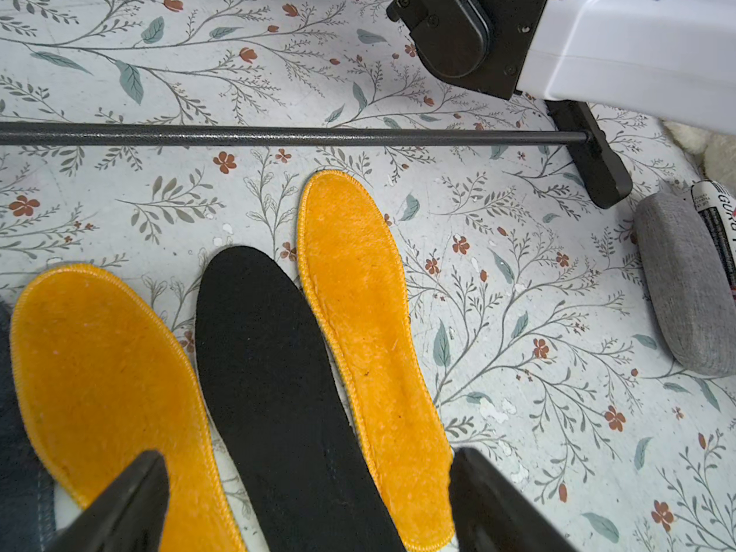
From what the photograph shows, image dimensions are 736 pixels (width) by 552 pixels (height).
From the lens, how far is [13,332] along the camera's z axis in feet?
0.596

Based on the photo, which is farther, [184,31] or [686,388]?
[686,388]

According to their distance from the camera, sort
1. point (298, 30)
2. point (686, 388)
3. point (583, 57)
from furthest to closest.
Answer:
1. point (686, 388)
2. point (298, 30)
3. point (583, 57)

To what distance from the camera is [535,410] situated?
0.985 ft

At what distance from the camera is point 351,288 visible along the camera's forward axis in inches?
10.60

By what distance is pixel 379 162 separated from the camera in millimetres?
321

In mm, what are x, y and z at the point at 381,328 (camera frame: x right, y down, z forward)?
(6, 32, 267)

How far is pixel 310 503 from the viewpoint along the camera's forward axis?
21.8 cm

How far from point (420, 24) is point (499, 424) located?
0.244 m

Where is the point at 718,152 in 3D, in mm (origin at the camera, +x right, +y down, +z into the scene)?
(387, -132, 483)

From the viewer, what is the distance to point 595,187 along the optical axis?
397mm

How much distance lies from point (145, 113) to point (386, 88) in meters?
0.206

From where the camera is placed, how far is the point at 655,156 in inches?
18.41

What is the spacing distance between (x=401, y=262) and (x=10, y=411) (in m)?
0.240

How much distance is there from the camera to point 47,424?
0.178m

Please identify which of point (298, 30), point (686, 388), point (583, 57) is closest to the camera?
point (583, 57)

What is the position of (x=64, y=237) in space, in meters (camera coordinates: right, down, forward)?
(-0.183, -0.022, 0.213)

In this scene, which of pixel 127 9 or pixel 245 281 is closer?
pixel 245 281

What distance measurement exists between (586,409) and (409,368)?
0.478 ft

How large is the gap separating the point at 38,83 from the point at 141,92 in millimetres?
65

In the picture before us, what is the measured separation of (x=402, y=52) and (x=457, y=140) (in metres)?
0.103

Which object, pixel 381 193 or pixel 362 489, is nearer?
pixel 362 489

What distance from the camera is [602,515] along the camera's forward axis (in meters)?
0.295
